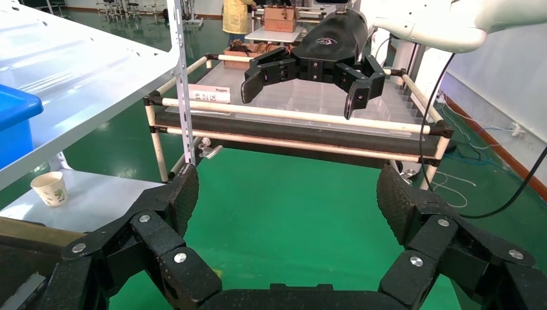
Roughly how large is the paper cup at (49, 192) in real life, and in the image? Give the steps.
Actual span: about 9.5 cm
Edge pixels: (44, 173), (53, 206)
Apparent span = sqrt((53 - 44)^2 + (206 - 173)^2) = 34 px
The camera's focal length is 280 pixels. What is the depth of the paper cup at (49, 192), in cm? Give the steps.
Distance from the camera = focal length * actual span / apparent span = 280 * 9.5 / 34 = 78.2 cm
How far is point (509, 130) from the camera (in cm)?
212.8
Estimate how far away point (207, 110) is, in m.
1.062
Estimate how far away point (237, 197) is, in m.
0.686
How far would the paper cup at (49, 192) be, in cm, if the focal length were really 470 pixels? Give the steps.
Distance from the camera = focal length * actual span / apparent span = 470 * 9.5 / 34 = 131.3 cm
